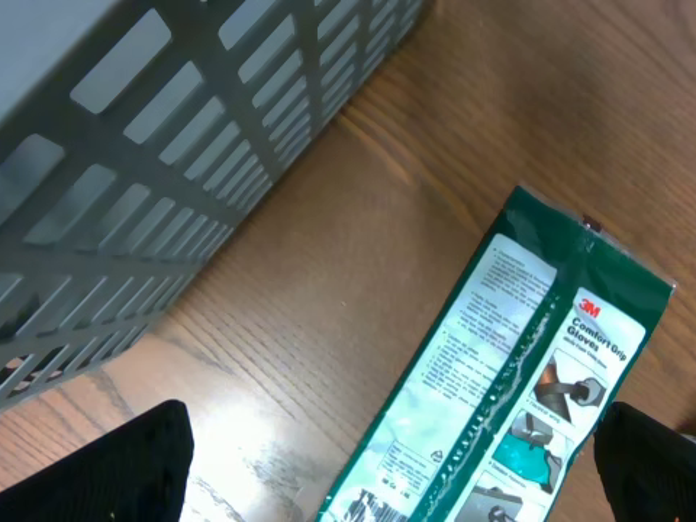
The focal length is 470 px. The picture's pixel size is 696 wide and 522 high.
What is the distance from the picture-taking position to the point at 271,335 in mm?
336

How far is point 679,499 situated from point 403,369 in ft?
0.878

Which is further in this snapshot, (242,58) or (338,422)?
(338,422)

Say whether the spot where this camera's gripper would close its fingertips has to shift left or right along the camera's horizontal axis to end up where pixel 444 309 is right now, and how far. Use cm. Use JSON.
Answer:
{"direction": "right", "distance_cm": 6.1}

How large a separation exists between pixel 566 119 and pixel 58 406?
41.8 centimetres

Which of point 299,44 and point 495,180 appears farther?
point 495,180

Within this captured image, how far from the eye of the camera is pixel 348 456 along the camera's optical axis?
1.069ft

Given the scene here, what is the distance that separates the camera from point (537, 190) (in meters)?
0.339

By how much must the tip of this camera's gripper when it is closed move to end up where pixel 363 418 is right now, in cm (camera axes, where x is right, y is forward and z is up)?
(0.3, 23.3, -7.6)

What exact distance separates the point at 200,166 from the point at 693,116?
36.8cm

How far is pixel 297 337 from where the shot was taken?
0.335 metres

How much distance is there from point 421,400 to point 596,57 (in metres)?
0.293

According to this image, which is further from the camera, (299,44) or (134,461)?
(299,44)

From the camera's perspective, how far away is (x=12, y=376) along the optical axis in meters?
0.191

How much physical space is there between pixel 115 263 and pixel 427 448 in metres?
0.227

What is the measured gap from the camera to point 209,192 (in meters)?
0.208

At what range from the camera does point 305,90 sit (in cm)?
21.6

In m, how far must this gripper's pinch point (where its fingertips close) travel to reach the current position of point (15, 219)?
0.097

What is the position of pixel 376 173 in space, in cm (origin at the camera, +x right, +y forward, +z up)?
(2.1, 34.5, 6.4)

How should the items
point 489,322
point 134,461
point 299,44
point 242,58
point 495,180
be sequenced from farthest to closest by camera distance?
point 495,180
point 489,322
point 299,44
point 242,58
point 134,461

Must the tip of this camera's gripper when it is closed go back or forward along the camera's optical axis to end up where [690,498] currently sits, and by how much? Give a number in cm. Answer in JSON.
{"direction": "back", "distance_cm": 3.2}

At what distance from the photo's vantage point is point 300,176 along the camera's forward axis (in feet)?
1.137

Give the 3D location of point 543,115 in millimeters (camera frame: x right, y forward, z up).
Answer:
(148, 344, 111)

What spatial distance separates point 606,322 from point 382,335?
0.525 feet

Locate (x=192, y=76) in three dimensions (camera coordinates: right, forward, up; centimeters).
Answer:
(-4.2, 13.3, 5.1)

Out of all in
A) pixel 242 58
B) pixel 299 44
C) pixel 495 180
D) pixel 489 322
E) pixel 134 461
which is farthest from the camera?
pixel 495 180

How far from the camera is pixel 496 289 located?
324 millimetres
